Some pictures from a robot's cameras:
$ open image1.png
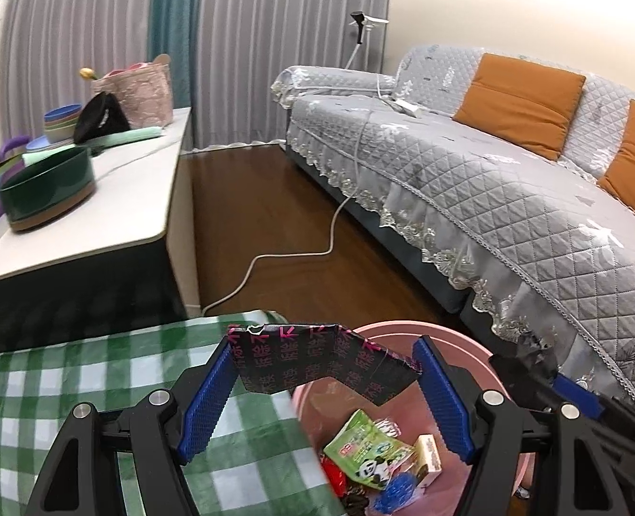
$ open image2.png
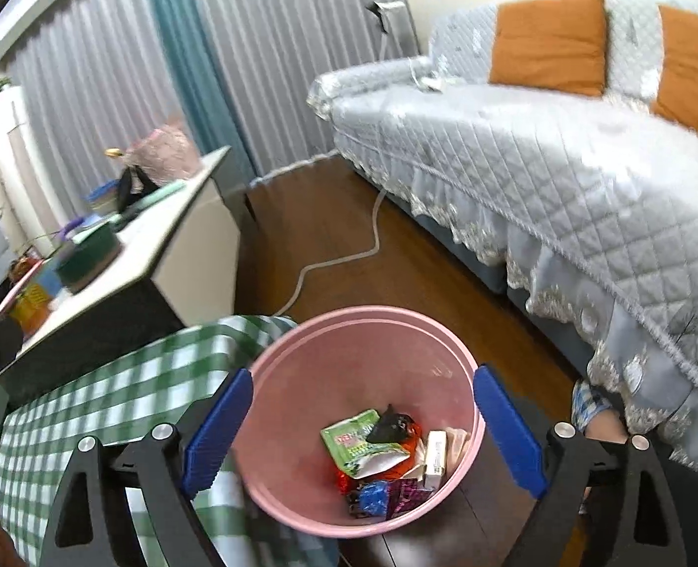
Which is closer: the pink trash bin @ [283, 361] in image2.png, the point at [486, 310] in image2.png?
pink trash bin @ [283, 361] in image2.png

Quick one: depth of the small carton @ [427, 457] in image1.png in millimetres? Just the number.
331

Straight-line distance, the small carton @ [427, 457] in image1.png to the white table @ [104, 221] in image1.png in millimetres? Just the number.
502

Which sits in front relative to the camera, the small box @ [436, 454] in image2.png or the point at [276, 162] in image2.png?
small box @ [436, 454] in image2.png

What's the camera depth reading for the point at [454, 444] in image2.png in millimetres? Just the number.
350

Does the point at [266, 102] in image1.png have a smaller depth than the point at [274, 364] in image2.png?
No

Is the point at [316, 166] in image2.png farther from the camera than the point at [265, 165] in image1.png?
Yes

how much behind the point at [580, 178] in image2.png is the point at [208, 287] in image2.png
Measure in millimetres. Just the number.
252

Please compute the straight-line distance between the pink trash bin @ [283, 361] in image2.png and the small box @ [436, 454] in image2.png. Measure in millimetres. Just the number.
237

